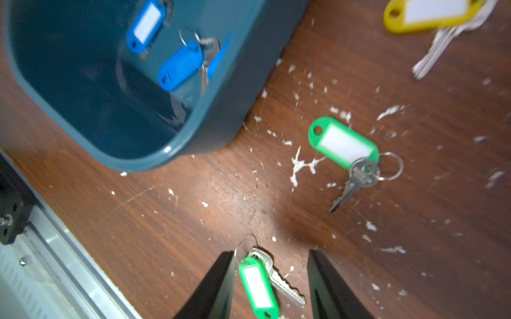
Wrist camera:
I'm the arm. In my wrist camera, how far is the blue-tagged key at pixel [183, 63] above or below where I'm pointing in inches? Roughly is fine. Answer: 4 in up
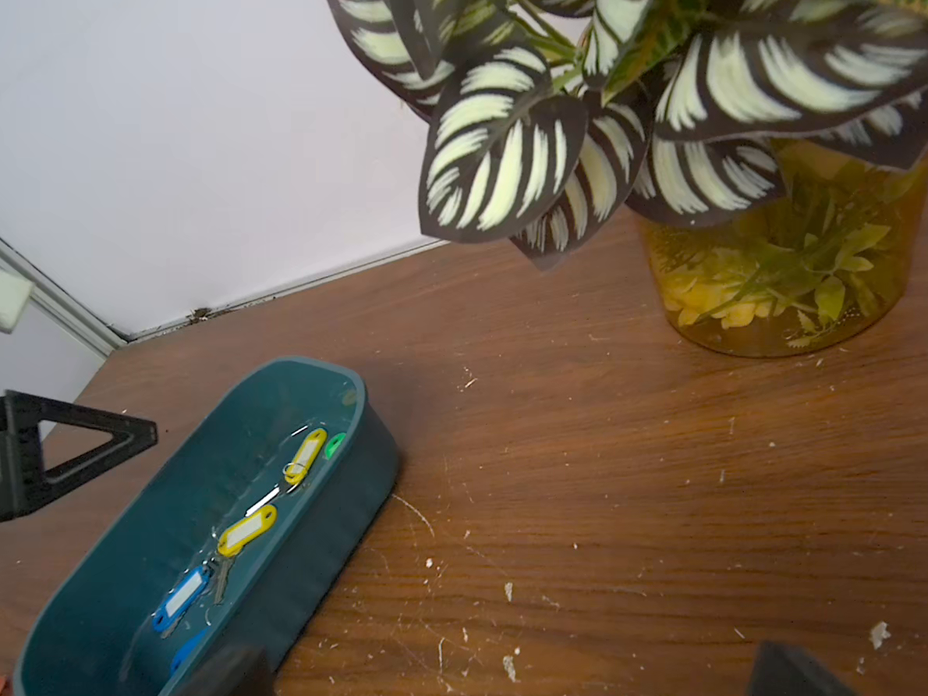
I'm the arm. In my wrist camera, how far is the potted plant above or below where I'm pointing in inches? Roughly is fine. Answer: 3 in up
